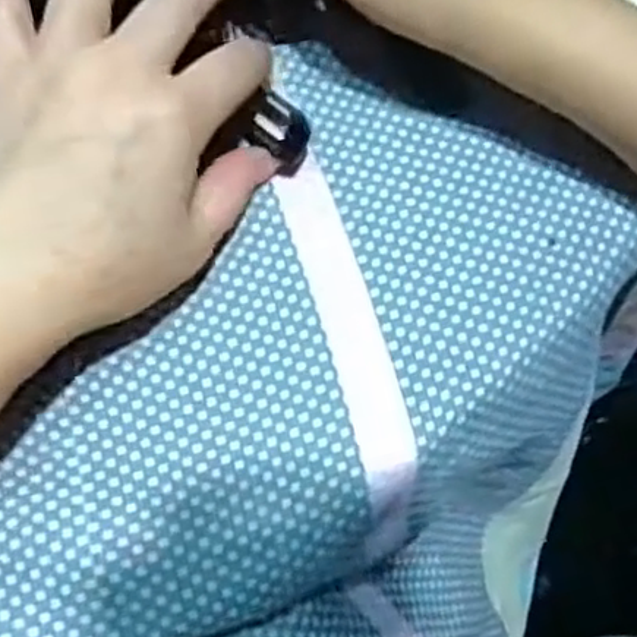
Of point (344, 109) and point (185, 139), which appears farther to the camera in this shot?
point (344, 109)

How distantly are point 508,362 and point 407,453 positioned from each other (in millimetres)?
46

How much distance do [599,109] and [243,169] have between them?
0.399 ft

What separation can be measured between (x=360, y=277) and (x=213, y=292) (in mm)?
51

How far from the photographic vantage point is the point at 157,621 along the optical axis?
353 mm

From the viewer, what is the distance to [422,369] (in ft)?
1.06

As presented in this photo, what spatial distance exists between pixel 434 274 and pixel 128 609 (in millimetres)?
160

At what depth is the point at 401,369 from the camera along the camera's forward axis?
0.32 meters

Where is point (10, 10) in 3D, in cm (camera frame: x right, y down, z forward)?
(-9.1, -9.2, 29.5)

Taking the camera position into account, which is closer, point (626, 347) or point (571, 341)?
point (571, 341)

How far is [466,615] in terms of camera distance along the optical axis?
1.442 ft

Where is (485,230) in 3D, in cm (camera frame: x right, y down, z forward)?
(6.0, -3.2, 33.8)

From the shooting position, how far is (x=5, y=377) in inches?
10.84

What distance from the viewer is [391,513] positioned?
32.6 centimetres

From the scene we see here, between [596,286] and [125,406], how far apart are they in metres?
0.17

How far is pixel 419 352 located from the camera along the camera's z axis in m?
0.33

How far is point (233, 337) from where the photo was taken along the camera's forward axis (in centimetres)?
33.3

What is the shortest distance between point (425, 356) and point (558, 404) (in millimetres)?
71

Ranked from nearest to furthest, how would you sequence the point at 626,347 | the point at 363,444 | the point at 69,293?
the point at 69,293
the point at 363,444
the point at 626,347

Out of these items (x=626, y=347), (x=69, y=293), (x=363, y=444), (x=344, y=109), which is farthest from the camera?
(x=626, y=347)

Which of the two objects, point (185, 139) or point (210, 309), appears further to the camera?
point (210, 309)

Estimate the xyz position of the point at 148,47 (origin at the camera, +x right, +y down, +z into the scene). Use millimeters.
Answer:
(-51, -83, 296)

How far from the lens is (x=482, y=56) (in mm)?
302
